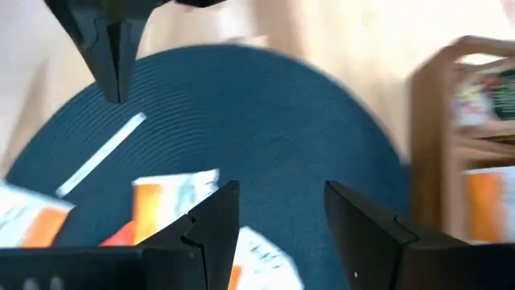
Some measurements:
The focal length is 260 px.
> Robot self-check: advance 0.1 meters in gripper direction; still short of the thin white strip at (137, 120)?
yes
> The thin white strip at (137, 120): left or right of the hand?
left
